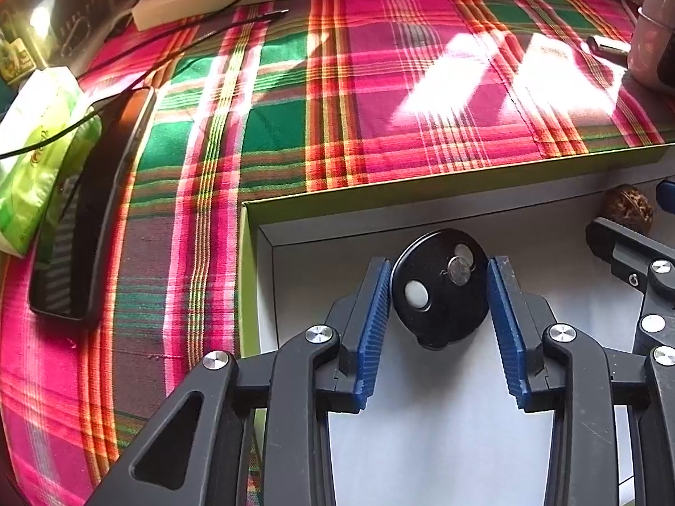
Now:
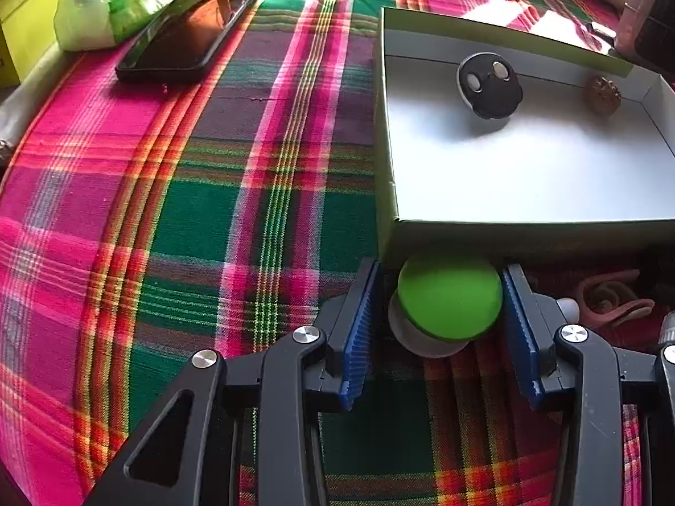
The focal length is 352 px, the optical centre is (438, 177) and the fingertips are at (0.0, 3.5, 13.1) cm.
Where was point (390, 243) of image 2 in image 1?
out of view
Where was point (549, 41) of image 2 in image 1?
[537, 160]
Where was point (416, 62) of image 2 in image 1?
[325, 246]
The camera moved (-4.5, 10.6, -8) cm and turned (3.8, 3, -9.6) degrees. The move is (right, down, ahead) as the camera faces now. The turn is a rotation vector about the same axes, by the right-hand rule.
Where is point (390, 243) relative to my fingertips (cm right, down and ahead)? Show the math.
Same point in image 1: out of view, so can't triangulate
Depth ≈ 11.2 cm
Right of the camera = (x - centre x) × depth / focal length = (390 - 438) × 11.2 / 352 = -1.5 cm
Down from the camera = (y - centre y) × depth / focal length = (243 - 177) × 11.2 / 352 = 2.1 cm
Offset = (right, down, depth) - fingertips = (-1.5, 2.1, 11.2) - (0.0, 3.5, 13.1) = (-1.5, -1.4, -1.9) cm
Would closing now pinch that exact spot? maybe
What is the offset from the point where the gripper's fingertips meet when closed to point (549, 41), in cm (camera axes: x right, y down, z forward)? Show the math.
Same point in image 1: (537, 160)
Lens distortion: too large to triangulate
Depth ≈ 22.4 cm
Right of the camera ≈ 7.7 cm
Down from the camera ≈ -9.5 cm
Offset = (right, down, depth) - fingertips = (7.7, -9.5, 22.4) - (0.0, 3.5, 13.1) = (7.7, -13.0, 9.3) cm
Would closing now pinch that exact spot? no
